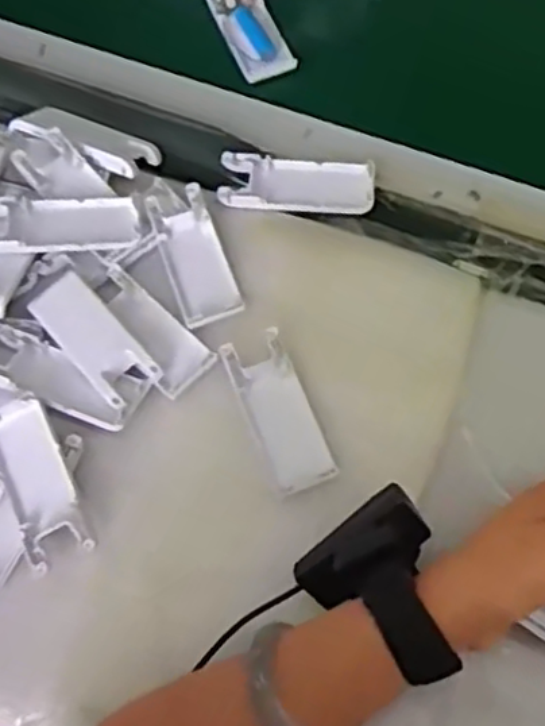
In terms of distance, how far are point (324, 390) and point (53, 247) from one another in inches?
8.13

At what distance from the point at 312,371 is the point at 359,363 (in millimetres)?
30

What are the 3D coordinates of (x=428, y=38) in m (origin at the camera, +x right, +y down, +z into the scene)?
(0.135, -0.281, 0.729)

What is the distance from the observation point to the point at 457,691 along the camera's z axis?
1.442 feet

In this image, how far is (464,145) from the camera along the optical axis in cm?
78.5

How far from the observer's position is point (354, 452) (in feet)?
1.598

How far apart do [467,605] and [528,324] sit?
206 millimetres

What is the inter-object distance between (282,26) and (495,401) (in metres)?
0.368

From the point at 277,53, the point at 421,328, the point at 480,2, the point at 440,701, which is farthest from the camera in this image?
the point at 480,2

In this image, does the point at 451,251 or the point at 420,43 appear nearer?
the point at 451,251

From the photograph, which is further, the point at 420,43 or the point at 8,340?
the point at 420,43

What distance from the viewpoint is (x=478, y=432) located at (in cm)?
48.7

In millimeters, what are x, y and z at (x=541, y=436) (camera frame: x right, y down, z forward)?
(155, 42, 475)

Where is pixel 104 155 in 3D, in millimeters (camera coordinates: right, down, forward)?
(-115, -142, 594)

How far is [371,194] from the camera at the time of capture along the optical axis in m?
0.569

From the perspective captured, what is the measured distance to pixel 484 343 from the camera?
1.686ft

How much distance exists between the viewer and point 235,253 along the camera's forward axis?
21.94 inches

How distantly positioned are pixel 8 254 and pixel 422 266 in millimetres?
266

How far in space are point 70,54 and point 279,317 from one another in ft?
1.000

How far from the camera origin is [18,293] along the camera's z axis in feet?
1.841

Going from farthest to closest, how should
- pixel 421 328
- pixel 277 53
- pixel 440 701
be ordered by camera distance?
pixel 277 53, pixel 421 328, pixel 440 701

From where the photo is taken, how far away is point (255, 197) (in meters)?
0.575

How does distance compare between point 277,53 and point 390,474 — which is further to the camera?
point 277,53
